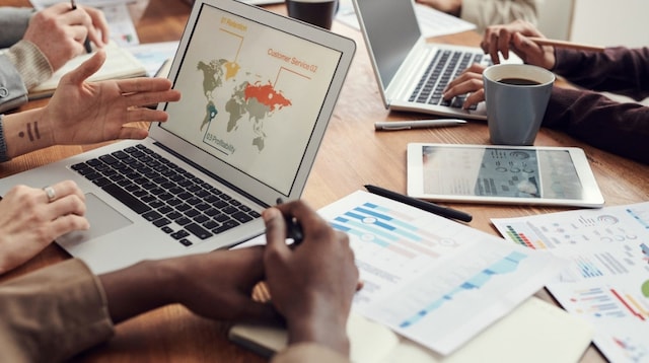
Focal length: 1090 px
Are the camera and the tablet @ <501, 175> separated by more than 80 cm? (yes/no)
Yes.
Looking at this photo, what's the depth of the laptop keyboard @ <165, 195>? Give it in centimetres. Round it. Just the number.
128
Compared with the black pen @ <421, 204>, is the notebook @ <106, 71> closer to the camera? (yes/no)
No.
